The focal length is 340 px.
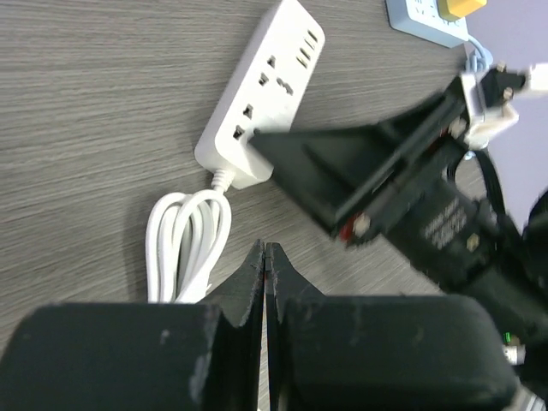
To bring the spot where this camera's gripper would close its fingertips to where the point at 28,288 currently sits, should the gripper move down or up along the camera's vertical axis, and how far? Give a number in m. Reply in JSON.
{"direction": "down", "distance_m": 0.024}

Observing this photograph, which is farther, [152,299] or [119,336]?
[152,299]

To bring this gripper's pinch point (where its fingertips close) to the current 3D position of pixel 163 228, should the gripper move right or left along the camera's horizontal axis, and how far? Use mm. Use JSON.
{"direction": "left", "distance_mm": 63}

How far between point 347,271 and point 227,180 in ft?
0.516

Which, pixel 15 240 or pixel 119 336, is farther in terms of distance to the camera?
pixel 15 240

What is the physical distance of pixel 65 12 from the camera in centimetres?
19.8

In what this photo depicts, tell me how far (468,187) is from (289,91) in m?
0.382

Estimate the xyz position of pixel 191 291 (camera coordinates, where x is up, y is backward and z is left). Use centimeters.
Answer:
(-5.0, -20.0, 5.0)

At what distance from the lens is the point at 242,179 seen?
0.784 ft

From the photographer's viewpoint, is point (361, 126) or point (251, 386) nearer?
point (251, 386)

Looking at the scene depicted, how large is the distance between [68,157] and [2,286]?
0.074 m

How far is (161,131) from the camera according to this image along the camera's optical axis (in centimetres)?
22.6

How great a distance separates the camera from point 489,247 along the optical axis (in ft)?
0.642

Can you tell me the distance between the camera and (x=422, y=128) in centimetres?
19.0

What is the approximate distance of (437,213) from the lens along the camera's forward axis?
0.659 feet

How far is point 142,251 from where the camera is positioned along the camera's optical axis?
8.29 inches

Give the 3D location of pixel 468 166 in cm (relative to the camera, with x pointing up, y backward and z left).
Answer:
(6.3, -51.8, -30.1)

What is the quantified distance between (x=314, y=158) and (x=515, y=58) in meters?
0.558

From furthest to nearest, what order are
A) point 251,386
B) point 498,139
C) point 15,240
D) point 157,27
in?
point 498,139 > point 157,27 > point 15,240 > point 251,386

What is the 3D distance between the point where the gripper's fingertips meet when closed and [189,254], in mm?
79

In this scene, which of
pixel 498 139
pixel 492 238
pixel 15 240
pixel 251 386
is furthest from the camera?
pixel 498 139

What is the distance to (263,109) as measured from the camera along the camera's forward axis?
24.1 centimetres

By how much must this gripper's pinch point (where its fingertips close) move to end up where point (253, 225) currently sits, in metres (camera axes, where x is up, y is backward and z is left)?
(0.004, -0.114, 0.014)

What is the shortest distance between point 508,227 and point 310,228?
14.8cm

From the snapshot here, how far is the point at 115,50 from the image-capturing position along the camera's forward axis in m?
0.213

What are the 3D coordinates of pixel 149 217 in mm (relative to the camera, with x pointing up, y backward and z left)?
(-6, -201, 75)
